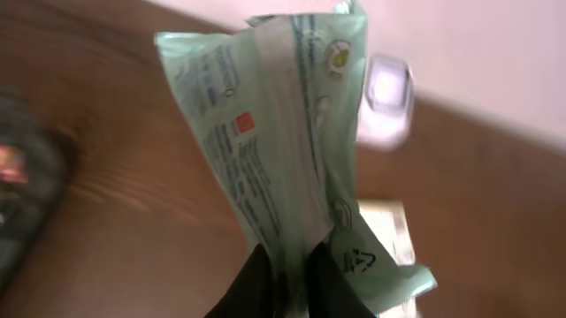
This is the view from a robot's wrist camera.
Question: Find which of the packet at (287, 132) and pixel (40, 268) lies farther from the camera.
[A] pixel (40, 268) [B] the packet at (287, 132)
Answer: [A]

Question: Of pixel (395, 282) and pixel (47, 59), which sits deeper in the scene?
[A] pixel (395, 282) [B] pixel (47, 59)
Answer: [B]

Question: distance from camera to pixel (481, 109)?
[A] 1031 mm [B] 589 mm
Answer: [B]

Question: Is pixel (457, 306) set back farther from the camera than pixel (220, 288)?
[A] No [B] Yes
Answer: [B]

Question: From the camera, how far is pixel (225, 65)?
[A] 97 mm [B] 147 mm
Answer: [A]

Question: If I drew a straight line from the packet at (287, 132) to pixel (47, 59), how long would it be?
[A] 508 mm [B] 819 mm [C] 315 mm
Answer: [A]

